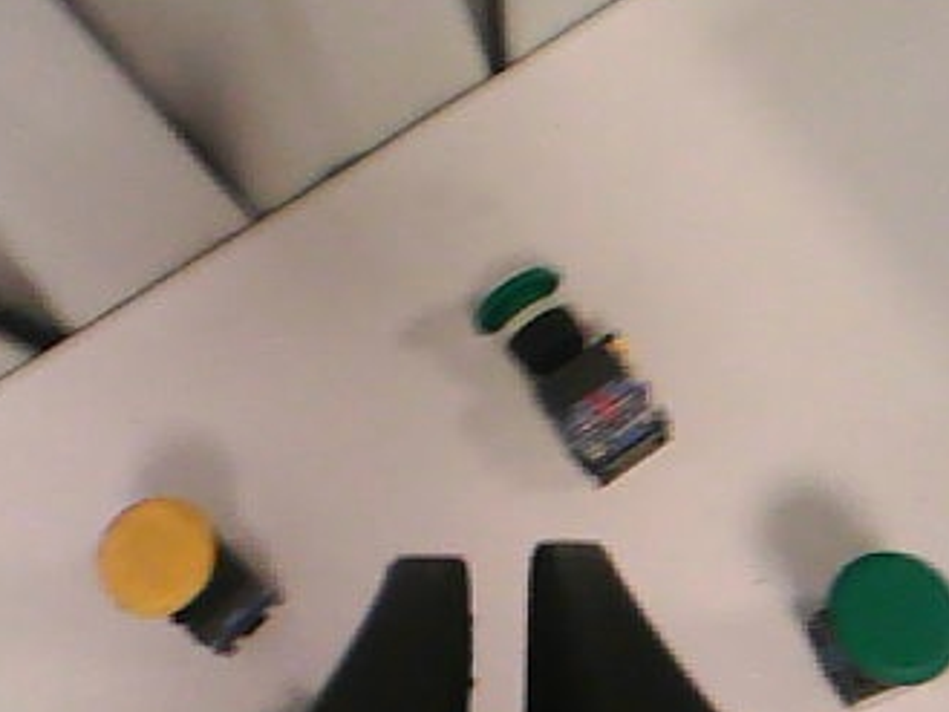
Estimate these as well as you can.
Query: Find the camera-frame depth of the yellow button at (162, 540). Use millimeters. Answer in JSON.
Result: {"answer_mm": 453}
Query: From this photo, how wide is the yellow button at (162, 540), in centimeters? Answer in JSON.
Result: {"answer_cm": 3.8}
